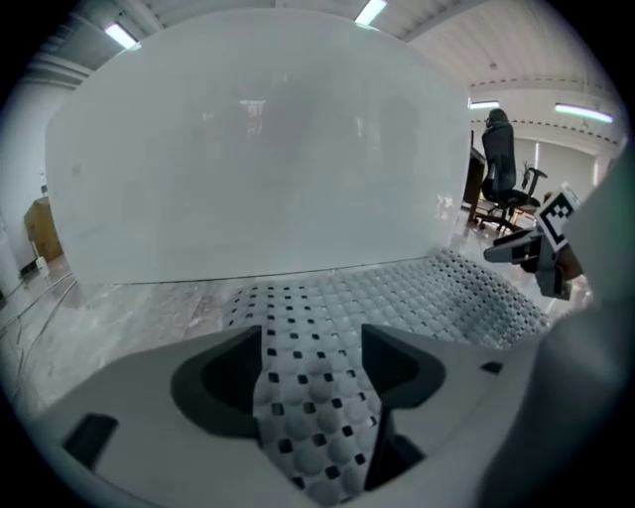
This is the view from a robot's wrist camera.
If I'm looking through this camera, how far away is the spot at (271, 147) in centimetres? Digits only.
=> 22.3
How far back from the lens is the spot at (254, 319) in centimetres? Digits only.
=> 21.0
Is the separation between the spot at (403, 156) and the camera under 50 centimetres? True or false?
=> true
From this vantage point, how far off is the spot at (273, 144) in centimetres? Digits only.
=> 22.1
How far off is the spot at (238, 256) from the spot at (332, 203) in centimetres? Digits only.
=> 21.9
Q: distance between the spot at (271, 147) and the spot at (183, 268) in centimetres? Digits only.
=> 31.4
